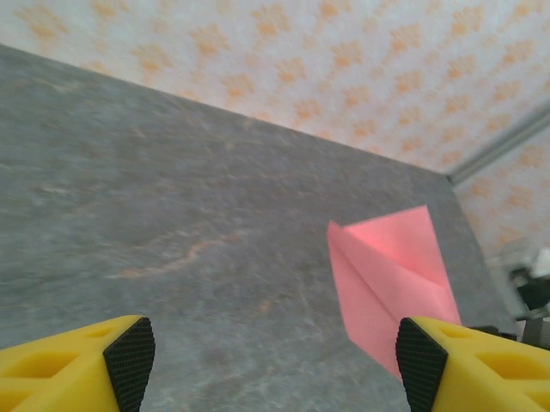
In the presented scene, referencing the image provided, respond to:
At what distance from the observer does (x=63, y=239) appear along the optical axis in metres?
0.36

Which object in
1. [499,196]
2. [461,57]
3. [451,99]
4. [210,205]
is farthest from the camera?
[499,196]

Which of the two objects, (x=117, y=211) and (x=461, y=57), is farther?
(x=461, y=57)

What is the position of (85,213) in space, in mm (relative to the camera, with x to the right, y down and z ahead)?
(-212, 7, 384)

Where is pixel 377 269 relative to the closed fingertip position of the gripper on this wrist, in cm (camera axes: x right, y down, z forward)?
(7.8, 1.2, 15.8)

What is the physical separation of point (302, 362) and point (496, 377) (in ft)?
1.27

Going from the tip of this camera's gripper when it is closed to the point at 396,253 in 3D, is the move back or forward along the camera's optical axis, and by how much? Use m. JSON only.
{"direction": "forward", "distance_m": 0.157}

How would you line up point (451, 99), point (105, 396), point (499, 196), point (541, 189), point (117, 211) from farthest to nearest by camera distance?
point (499, 196), point (541, 189), point (451, 99), point (117, 211), point (105, 396)

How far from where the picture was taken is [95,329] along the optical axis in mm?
81

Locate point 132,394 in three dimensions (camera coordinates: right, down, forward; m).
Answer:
(-0.034, 0.046, 0.082)

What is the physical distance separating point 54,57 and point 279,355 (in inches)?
20.21

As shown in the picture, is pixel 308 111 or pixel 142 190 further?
pixel 308 111

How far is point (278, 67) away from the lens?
55.4cm

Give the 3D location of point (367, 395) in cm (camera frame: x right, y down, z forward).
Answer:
(12.3, 24.1, 42.9)

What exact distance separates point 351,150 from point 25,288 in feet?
1.95

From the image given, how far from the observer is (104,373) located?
2.71 inches

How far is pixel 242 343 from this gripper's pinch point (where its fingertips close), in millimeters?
323

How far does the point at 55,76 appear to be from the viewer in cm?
46.2

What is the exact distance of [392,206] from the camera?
67.1cm

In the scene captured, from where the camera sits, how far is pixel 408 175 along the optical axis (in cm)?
76.6

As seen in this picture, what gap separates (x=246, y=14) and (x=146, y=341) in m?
0.49

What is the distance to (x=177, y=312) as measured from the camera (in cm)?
37.4

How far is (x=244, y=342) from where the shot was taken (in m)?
0.39

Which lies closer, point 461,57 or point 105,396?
point 105,396

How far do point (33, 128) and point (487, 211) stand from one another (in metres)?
0.92

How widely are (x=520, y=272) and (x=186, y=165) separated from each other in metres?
0.41

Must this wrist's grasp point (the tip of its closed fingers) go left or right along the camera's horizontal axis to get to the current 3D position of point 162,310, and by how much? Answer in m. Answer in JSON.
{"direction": "left", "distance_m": 0.119}
